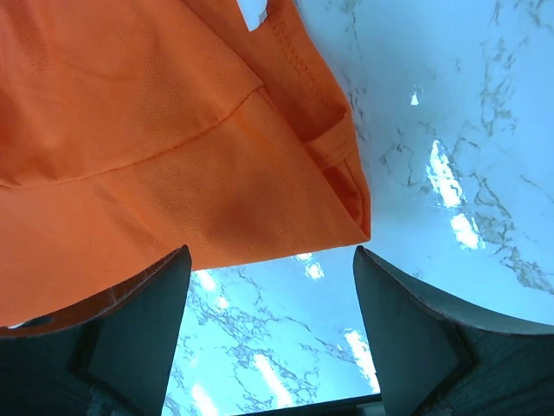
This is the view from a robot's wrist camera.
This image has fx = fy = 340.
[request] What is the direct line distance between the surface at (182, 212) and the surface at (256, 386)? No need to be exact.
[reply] 14 cm.
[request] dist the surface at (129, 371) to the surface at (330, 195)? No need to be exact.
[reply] 10 cm.
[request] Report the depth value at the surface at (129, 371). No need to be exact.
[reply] 9 cm.
